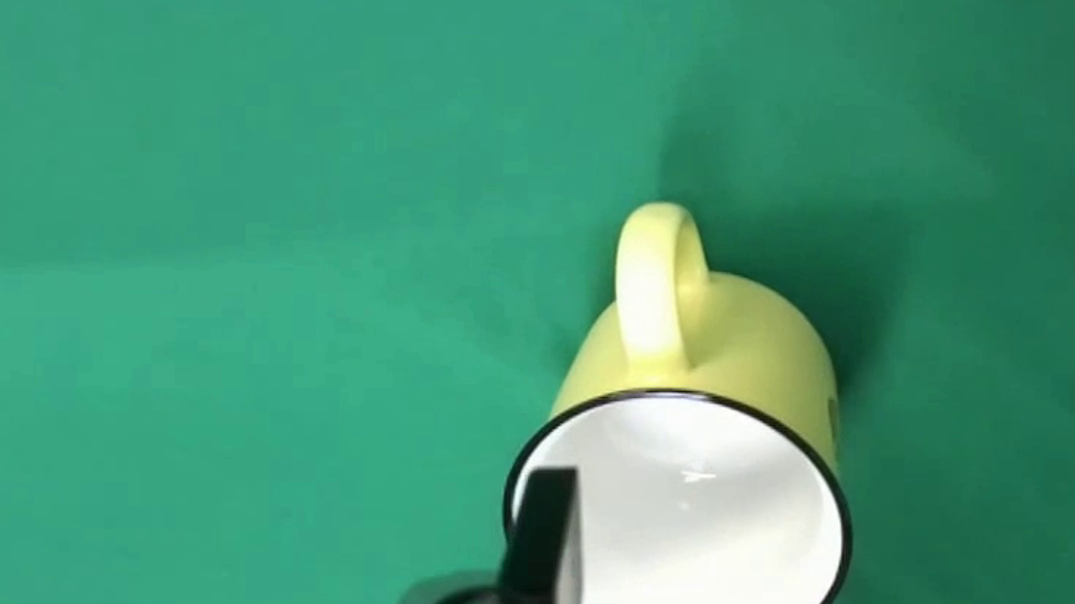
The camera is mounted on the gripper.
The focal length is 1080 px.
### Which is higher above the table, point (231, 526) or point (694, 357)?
Point (694, 357).

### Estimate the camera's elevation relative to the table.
12 inches.

